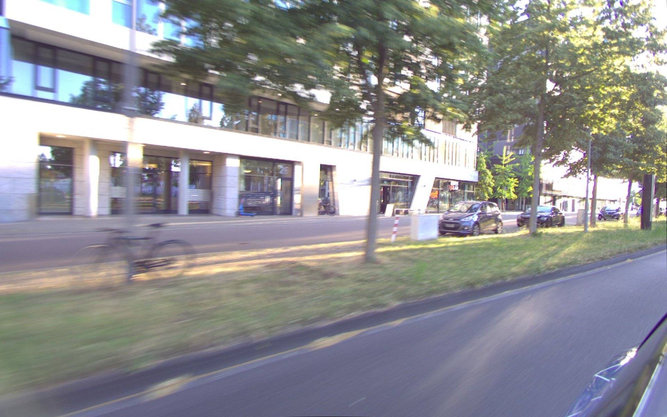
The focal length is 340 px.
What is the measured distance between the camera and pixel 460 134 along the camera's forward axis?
1382 inches

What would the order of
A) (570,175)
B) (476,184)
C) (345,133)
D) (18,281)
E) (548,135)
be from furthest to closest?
(476,184) > (570,175) > (548,135) > (345,133) > (18,281)

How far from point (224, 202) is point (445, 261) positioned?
575 inches

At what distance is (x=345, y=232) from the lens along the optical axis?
47.6 feet

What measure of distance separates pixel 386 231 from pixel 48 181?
15.7 meters

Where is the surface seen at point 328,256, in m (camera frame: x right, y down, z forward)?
(-0.01, 1.14, 7.80)

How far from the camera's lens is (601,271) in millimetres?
7982

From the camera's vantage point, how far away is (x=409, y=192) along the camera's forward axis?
30196 millimetres

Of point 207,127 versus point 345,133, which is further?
point 207,127

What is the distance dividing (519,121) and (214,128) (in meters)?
14.6

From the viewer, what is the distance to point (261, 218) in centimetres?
1842

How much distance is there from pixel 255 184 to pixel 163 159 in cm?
778

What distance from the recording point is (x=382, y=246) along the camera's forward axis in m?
9.83

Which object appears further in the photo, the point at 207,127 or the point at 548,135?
the point at 207,127

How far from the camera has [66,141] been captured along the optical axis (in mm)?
16046

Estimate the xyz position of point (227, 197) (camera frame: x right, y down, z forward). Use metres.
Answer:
(-5.72, -0.36, 19.37)

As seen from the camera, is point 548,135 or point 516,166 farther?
point 516,166

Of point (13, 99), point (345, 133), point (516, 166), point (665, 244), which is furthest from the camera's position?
point (516, 166)

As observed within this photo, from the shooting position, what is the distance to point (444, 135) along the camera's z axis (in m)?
33.6

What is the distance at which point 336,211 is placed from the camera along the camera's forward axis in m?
23.3

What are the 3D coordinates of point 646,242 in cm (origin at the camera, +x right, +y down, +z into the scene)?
(1071, 124, 1163)

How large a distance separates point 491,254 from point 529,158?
49255 millimetres

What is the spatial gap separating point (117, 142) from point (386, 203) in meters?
19.8
